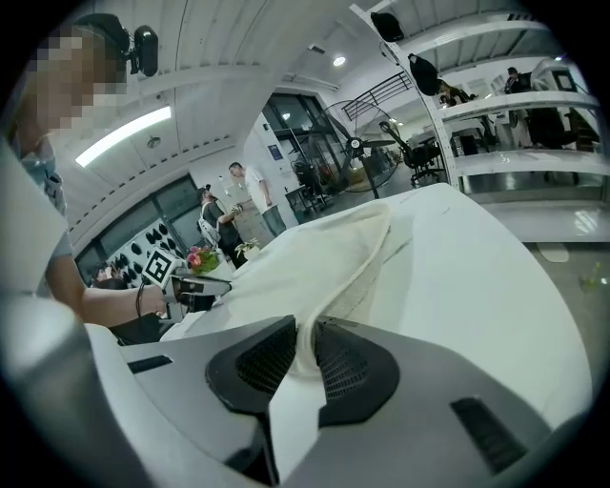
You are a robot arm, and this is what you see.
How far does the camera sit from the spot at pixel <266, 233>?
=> About 2881 millimeters from the camera.
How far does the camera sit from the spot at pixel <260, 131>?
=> About 3131 millimeters from the camera.
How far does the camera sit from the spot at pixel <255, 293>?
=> About 264 millimeters from the camera.
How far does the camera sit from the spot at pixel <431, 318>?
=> About 94 millimeters from the camera.
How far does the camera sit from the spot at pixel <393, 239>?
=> About 224 millimeters from the camera.
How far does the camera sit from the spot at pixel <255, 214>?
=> About 2744 millimeters from the camera.
